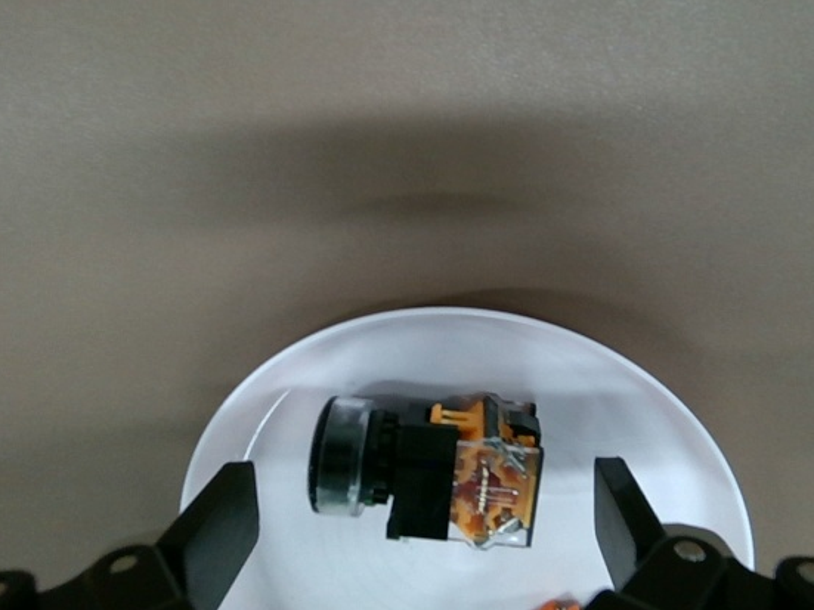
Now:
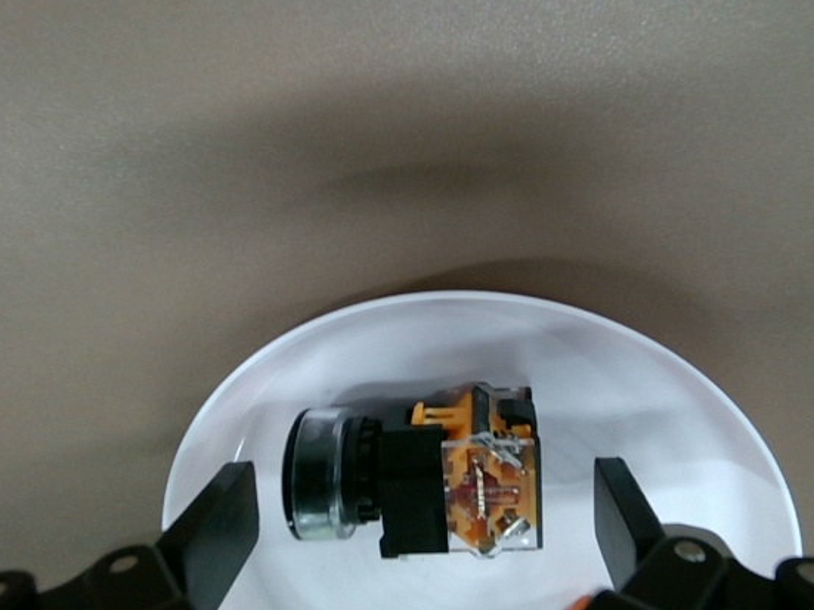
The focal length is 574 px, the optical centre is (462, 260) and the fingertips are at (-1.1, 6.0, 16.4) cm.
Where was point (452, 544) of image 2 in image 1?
[451, 533]
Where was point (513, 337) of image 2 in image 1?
[520, 355]
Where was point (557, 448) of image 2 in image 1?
[549, 460]
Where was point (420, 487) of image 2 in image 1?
[433, 478]
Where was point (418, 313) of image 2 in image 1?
[436, 325]
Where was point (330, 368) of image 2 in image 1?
[354, 364]
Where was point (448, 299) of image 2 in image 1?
[463, 315]
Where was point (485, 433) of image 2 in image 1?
[496, 438]
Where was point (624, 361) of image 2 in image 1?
[616, 387]
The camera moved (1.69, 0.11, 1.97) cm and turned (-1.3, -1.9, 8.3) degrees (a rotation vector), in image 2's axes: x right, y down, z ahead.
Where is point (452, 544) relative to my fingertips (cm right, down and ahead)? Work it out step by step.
Match in image 1: (451, 533)
Lens distortion: small
With the camera's turn undone = (451, 533) rotated by (1.3, 1.9, -8.3) degrees = (508, 515)
Parallax in x = 508 − 452 = 56 px
Pixels from centre = 508 − 462 = 46 px
Depth = (focal length × move right − pixels from centre × move ahead) / parallax = (574 × 1.69 − 46 × 1.97) / 56 = (970.06 − 90.62) / 56 = 879.44 / 56 = 15.7 cm
Right of the camera = (x − centre x) × depth / focal length = (452 − 462) × 15.7 / 574 = -0.3 cm
Down from the camera = (y − centre y) × depth / focal length = (544 − 260) × 15.7 / 574 = 7.8 cm
Offset = (right, down, depth) − fingertips = (-0.3, 7.8, 15.7) − (-1.1, 6.0, 16.4) = (0.8, 1.8, -0.7) cm
Would closing now pinch that exact spot? maybe
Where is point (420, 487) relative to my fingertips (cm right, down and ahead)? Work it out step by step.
Match in image 1: (433, 478)
Lens distortion: small
With the camera's turn undone = (433, 478) rotated by (1.3, 1.9, -8.3) degrees = (483, 464)
Parallax in x = 483 − 420 = 63 px
Pixels from centre = 483 − 462 = 21 px
Depth = (focal length × move right − pixels from centre × move ahead) / parallax = (574 × 1.69 − 21 × 1.97) / 63 = (970.06 − 41.37) / 63 = 928.69 / 63 = 14.7 cm
Right of the camera = (x − centre x) × depth / focal length = (420 − 462) × 14.7 / 574 = -1.1 cm
Down from the camera = (y − centre y) × depth / focal length = (487 − 260) × 14.7 / 574 = 5.8 cm
Offset = (right, down, depth) − fingertips = (-1.1, 5.8, 14.7) − (-1.1, 6.0, 16.4) = (0.0, -0.2, -1.7) cm
Would closing now pinch that exact spot? yes
